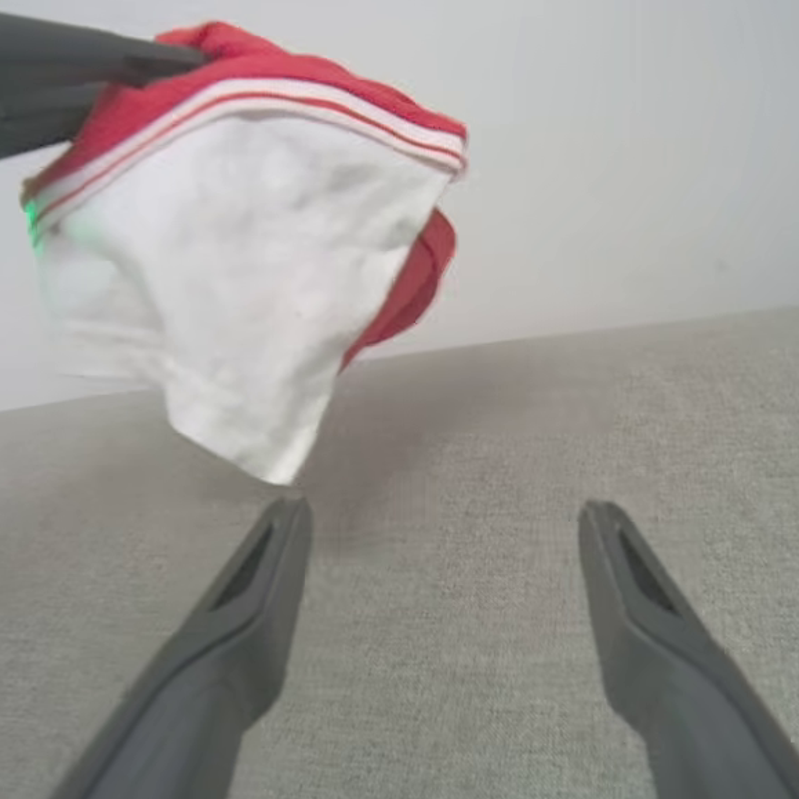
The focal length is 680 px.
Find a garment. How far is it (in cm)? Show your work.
Position in the image: (244, 236)
Edge pixels: (150, 381), (332, 62)
Size in pixels = sqrt((332 - 150)^2 + (381 - 62)^2) = 367 px
True size ≈ 11.8 cm
Distance = focal length * true size / size in pixels = 680 * 11.8 / 367 = 21.9 cm
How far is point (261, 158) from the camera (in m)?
0.214
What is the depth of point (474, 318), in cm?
62.1
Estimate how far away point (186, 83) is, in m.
0.219
